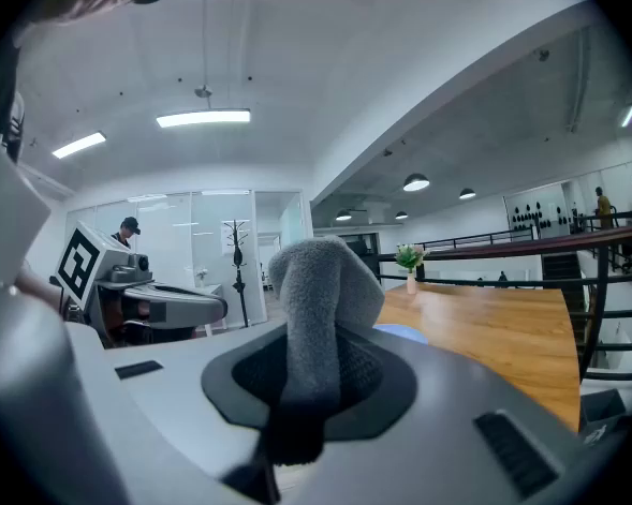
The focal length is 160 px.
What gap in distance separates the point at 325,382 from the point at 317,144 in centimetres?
337.6

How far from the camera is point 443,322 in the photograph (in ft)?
1.716

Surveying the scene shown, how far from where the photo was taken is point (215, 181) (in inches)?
96.11

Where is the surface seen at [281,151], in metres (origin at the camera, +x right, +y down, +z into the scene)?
(-0.704, -2.036, 2.883)

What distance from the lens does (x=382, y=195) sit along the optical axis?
5321 mm

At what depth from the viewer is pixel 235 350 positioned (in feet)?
0.213

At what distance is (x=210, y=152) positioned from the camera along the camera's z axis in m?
2.385

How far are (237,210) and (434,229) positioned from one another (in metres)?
6.174

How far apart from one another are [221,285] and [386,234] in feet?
19.030

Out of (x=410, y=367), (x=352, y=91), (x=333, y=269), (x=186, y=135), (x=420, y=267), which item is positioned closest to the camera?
(x=410, y=367)

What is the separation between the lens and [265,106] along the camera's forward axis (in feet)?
6.539

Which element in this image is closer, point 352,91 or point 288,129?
point 352,91

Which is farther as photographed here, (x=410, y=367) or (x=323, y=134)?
(x=323, y=134)

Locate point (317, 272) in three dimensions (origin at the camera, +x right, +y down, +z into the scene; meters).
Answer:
(0.001, 0.012, 0.097)

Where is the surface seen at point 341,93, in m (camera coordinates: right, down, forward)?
(0.367, -2.262, 1.687)

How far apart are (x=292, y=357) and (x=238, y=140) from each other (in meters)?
3.578

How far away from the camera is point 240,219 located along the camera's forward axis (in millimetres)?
2648

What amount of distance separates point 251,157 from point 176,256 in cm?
225.0

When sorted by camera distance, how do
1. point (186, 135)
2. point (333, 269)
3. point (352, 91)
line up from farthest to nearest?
1. point (186, 135)
2. point (352, 91)
3. point (333, 269)

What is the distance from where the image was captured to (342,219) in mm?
5298

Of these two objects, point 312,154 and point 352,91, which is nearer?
point 352,91

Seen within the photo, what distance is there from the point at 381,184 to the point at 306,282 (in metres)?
5.483

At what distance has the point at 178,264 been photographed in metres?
2.225
